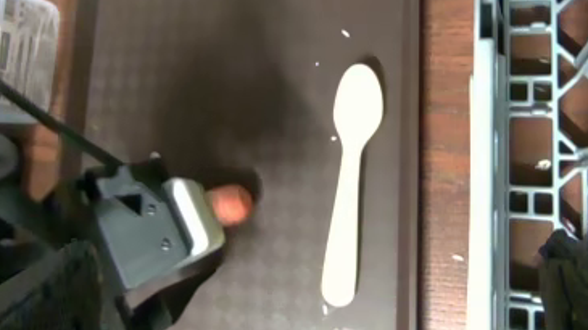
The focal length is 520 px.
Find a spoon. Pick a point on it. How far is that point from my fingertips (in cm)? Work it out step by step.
Where the fingertips would meet: pixel (309, 284), depth ≈ 9.5 cm
Spoon: pixel (360, 97), depth ≈ 35.8 cm
Forward = object depth - fingertip depth = 35.8 - 9.5 = 26.3 cm
Right of the fingertips ≈ 3.4 cm
Down from the fingertips ≈ -3.1 cm
Straight-line distance = sqrt(forward^2 + right^2 + down^2) = sqrt(26.3^2 + 3.4^2 + (-3.1)^2) = 26.7 cm
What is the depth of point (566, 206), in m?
0.305
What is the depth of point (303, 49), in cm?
38.7
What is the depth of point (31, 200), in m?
0.244
